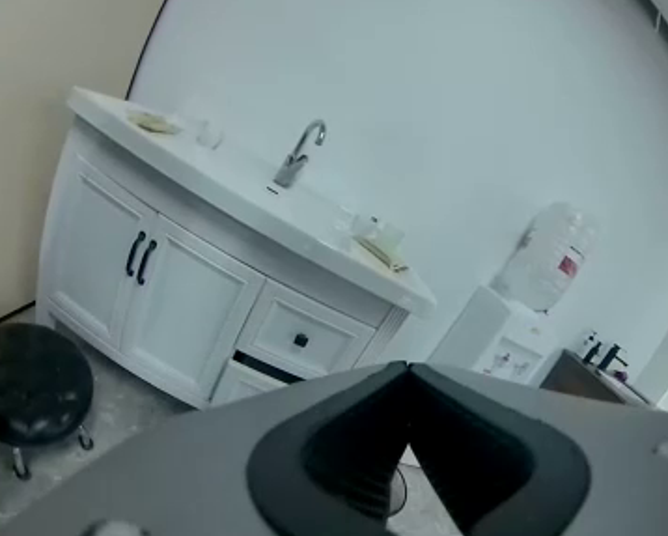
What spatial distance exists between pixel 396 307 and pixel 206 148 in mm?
804

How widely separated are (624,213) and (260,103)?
1839mm

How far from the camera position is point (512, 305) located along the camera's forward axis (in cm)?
93.5

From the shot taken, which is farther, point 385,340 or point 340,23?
point 340,23

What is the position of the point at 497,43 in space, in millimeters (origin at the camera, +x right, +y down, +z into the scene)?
(610, -901, 782)

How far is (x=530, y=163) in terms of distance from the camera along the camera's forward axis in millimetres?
937

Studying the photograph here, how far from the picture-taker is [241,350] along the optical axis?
0.726 m

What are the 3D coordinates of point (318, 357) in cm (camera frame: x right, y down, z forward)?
(-4.5, 22.9, 72.9)

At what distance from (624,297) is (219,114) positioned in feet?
7.563

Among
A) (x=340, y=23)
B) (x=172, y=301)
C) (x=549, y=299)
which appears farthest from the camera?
(x=549, y=299)

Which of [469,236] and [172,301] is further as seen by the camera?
[469,236]

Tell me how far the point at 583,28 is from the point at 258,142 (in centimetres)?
157.3

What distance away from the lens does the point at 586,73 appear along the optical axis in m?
0.766

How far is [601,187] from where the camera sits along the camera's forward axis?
0.943 m

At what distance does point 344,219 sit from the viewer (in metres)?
0.996

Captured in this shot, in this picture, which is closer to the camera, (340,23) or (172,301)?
(172,301)

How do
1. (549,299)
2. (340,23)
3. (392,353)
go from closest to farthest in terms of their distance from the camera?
1. (340,23)
2. (549,299)
3. (392,353)

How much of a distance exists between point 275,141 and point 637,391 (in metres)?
2.516

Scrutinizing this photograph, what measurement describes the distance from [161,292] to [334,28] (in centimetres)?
100.5

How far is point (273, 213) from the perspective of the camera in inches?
22.34

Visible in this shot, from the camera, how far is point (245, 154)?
0.984m

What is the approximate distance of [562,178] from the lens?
94.7 centimetres

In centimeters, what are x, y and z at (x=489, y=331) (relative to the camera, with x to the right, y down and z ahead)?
(57.4, 25.7, 95.3)
